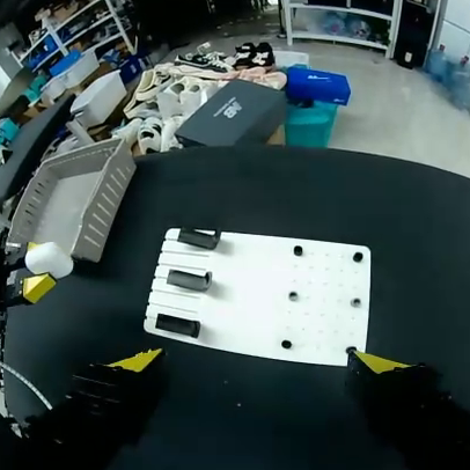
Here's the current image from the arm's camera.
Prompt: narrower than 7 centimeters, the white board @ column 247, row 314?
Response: no

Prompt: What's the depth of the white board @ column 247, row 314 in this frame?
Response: 0.303 meters

